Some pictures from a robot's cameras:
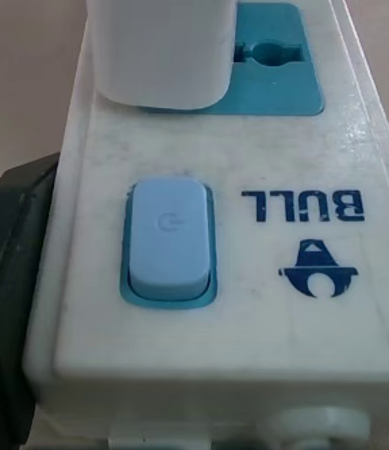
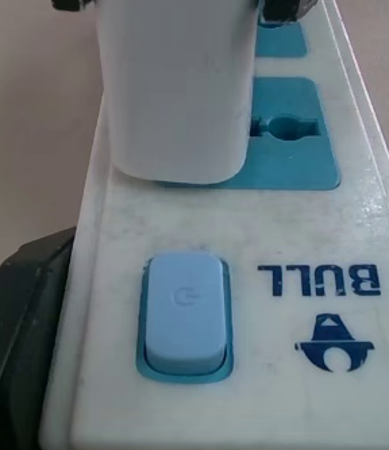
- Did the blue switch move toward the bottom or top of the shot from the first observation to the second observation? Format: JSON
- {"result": "bottom"}
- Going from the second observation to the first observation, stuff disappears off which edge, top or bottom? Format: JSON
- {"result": "top"}
